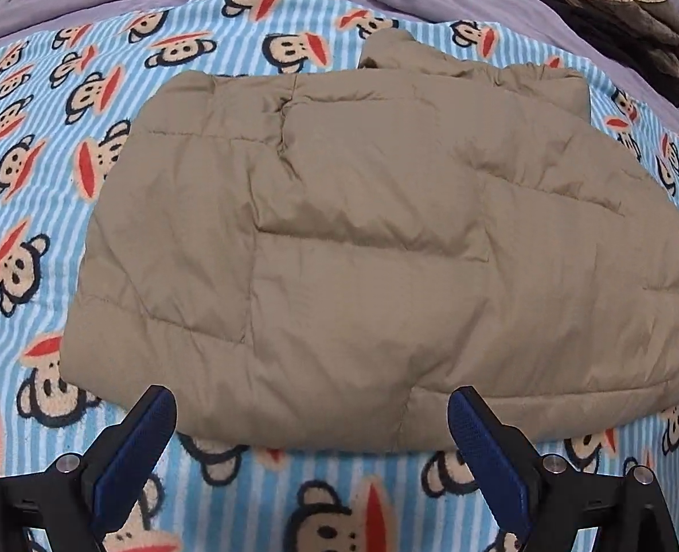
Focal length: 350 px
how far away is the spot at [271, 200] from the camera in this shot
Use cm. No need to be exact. about 17cm
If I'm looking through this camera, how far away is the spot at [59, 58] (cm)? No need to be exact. about 30cm
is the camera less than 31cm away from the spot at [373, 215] yes
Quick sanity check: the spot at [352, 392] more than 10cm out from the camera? yes
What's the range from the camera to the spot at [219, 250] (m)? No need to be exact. about 0.17m
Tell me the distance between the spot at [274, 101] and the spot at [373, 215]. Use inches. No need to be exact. about 5in
